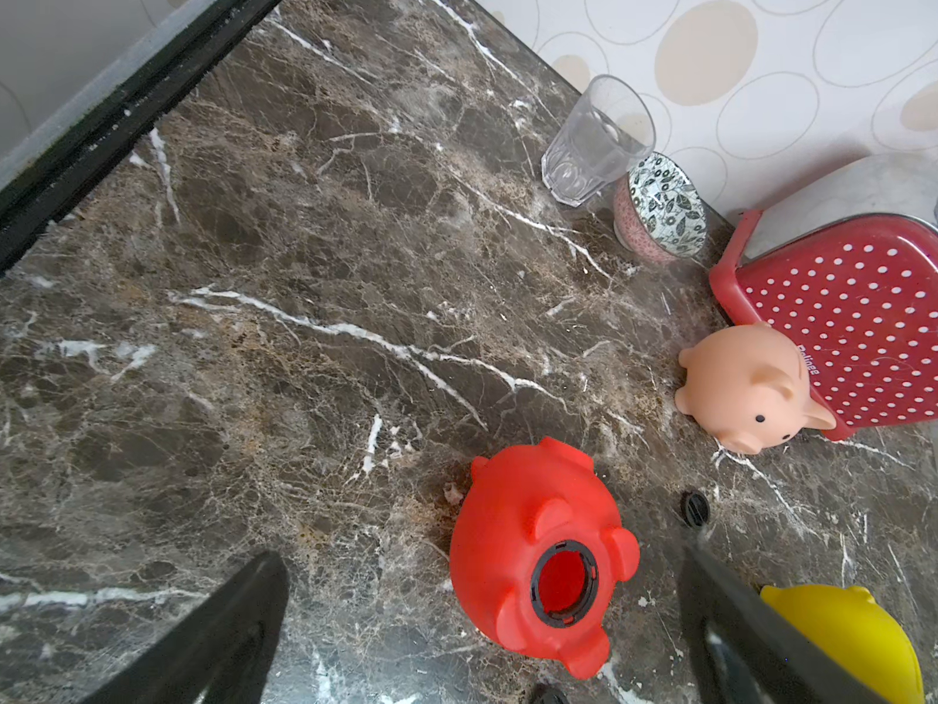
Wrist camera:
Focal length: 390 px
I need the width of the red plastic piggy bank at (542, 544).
The red plastic piggy bank at (542, 544) measures 10.6 centimeters across.
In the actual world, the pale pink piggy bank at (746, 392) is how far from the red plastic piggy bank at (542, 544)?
The straight-line distance between the pale pink piggy bank at (746, 392) and the red plastic piggy bank at (542, 544) is 26.1 centimeters.
